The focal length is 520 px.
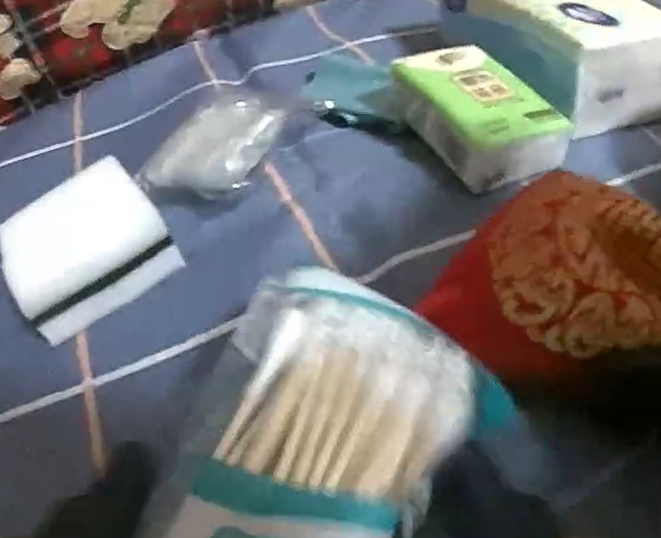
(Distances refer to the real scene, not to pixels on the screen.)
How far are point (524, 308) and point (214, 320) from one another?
3.83 inches

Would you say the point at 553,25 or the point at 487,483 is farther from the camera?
the point at 553,25

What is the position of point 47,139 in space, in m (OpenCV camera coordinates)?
(-0.177, -0.086, 0.285)

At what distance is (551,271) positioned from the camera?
11.1cm

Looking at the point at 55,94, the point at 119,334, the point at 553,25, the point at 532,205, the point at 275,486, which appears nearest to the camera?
the point at 275,486

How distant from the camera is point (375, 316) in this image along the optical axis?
0.11 metres

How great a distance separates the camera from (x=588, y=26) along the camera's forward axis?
19.0cm

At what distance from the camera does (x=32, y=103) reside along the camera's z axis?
1.056 ft

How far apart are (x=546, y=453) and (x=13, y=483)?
0.16 m

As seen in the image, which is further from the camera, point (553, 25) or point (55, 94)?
point (55, 94)

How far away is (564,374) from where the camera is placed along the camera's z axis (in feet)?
0.36

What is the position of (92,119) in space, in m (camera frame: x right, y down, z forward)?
(-0.148, -0.097, 0.290)

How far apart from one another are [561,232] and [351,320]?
5.5 centimetres

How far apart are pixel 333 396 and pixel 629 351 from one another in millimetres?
67

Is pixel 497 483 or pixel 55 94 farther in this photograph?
pixel 55 94

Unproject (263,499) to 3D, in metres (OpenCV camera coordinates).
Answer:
(-0.011, 0.040, 0.083)

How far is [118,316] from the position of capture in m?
0.17

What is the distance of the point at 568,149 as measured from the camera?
0.21 metres

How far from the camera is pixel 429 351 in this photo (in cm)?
10.6

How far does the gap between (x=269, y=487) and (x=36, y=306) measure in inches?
4.38

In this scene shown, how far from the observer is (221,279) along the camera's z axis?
0.18 meters

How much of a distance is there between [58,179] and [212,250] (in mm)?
128

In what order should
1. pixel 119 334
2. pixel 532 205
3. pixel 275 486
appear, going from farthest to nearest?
pixel 119 334 → pixel 532 205 → pixel 275 486
